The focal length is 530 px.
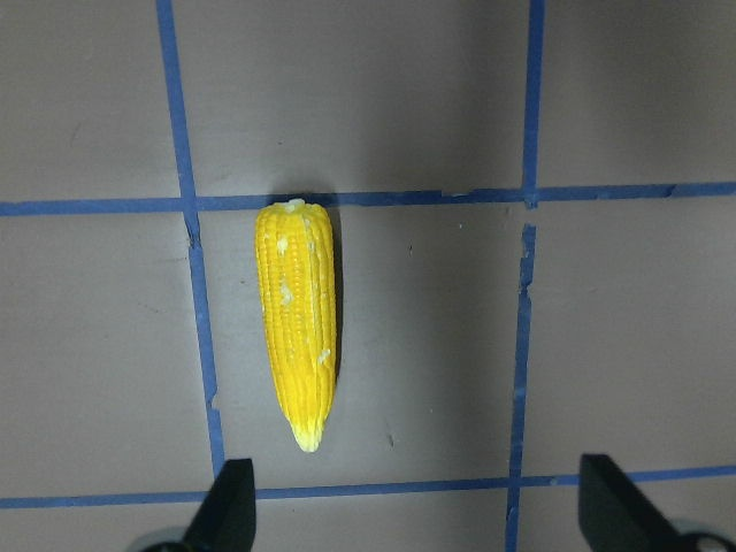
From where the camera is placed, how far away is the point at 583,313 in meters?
0.401

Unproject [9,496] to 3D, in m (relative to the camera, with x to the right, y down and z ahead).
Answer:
(-0.293, 0.179, 0.426)

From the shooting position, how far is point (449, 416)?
16.66 inches

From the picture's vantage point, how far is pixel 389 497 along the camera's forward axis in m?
0.443

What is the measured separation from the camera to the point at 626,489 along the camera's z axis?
0.404 ft

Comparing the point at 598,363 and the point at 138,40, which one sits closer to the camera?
the point at 138,40

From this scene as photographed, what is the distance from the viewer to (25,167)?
35.3 cm

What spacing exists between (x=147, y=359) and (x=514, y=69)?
0.332m

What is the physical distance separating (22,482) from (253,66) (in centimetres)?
37.2

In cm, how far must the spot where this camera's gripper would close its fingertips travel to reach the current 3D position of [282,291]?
19.8

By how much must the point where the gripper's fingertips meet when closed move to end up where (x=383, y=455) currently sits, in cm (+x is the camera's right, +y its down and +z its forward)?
(-0.3, 8.8, 27.1)

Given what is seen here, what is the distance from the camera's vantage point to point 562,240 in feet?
1.261

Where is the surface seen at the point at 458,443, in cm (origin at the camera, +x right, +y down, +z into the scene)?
(6.9, 13.6, 43.1)

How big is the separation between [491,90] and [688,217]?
17.2 centimetres

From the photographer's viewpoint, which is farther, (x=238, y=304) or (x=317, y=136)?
(x=238, y=304)

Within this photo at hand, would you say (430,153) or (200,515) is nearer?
(200,515)

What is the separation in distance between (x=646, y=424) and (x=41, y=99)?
50.4cm

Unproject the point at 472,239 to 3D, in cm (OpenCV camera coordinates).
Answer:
(7.1, -2.5, 38.1)

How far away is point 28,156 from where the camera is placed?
35.1 cm

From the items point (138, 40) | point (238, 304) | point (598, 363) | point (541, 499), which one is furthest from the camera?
point (541, 499)

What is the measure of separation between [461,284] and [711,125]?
20.2 centimetres

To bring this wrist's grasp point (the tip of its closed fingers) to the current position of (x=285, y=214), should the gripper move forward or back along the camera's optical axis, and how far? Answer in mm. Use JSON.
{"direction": "forward", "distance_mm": 170}

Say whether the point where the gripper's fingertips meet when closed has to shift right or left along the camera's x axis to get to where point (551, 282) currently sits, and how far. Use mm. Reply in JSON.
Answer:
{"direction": "right", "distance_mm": 120}

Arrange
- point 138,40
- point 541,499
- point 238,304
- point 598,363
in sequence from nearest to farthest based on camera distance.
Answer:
point 138,40 < point 238,304 < point 598,363 < point 541,499

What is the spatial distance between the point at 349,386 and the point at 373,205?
0.143 metres

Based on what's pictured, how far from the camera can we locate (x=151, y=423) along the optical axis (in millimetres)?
413

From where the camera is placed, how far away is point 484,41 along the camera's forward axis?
13.51 inches
